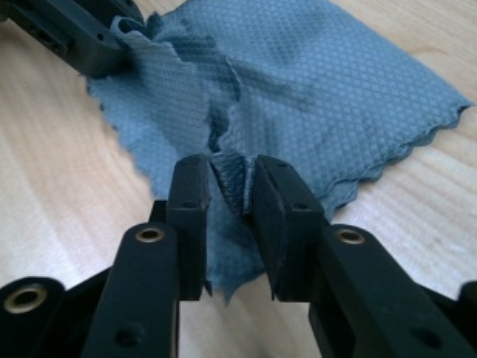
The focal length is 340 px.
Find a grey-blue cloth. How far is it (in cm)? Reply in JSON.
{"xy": [264, 76], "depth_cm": 12.8}
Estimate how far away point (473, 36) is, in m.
0.147
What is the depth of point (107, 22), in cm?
13.8
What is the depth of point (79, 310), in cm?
6.1
